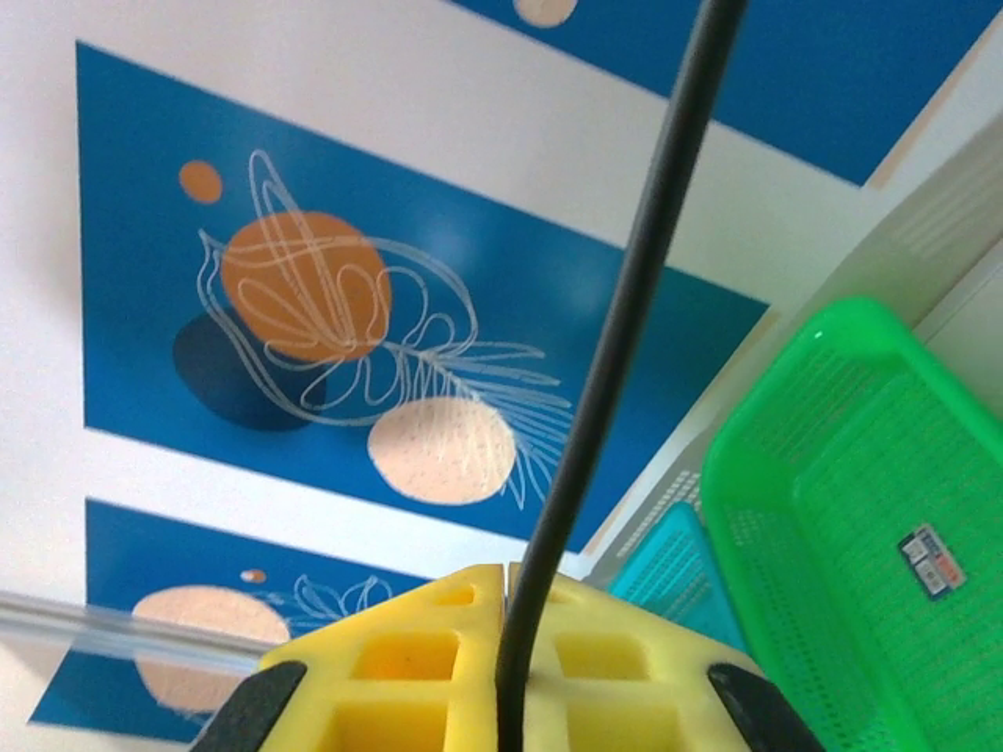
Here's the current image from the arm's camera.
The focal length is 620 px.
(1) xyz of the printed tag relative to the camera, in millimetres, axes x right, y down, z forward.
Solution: (345, 152, 482)
